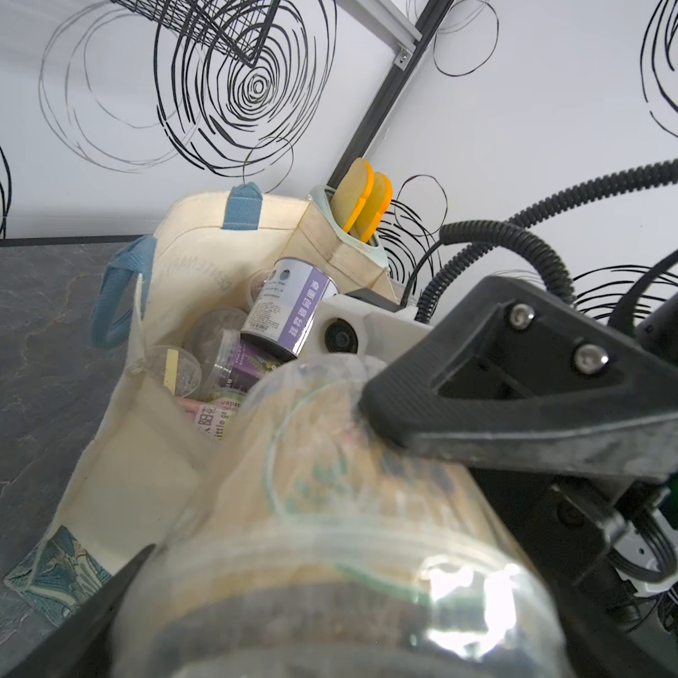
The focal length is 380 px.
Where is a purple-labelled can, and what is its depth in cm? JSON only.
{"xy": [298, 286], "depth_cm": 35.3}
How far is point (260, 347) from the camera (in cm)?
34.7
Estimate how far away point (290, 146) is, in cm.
73.2
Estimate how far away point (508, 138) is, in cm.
70.2
